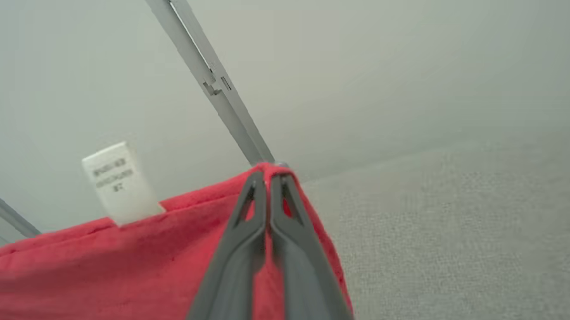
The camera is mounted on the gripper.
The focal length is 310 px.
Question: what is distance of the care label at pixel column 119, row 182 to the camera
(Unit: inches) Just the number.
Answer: 5.2

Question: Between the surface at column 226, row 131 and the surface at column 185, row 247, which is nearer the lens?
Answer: surface at column 185, row 247

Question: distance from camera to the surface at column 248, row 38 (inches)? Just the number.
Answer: 25.5

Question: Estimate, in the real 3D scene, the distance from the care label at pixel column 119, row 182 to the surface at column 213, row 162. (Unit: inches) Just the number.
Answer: 29.3

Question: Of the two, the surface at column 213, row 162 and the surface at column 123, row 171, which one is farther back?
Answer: surface at column 213, row 162

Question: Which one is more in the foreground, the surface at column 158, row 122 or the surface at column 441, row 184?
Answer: surface at column 441, row 184

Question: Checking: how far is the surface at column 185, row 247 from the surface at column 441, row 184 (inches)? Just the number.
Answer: 13.5

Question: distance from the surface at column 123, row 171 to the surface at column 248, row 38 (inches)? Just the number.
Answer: 22.9

